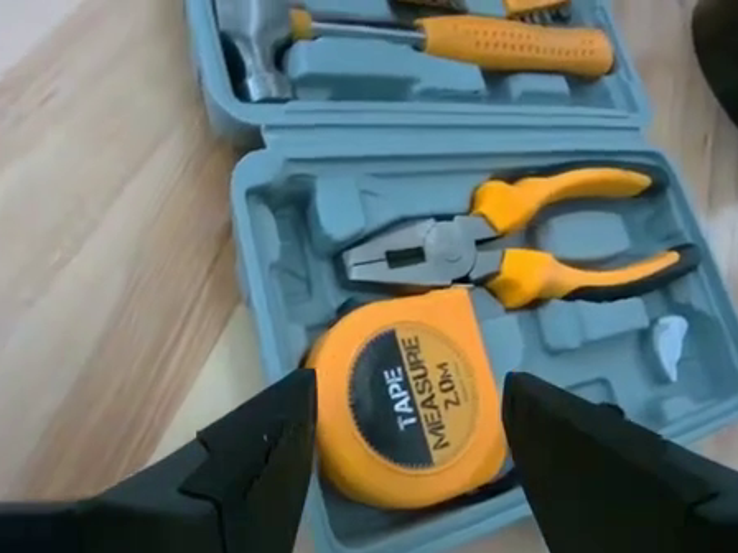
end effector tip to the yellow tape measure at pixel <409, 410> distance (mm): 42
